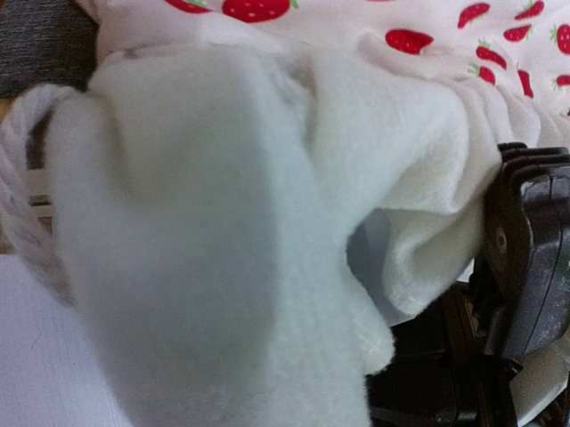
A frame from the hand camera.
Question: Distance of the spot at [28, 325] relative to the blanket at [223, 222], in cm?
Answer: 13.9 centimetres or so.

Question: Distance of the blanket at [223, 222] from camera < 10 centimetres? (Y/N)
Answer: Y.

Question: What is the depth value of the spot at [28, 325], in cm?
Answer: 10.6 centimetres, roughly.

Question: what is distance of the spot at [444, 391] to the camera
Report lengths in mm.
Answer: 79 millimetres.

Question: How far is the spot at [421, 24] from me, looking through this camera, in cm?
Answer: Maybe 8.1 centimetres.

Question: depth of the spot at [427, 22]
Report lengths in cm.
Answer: It's about 8.0 centimetres away.

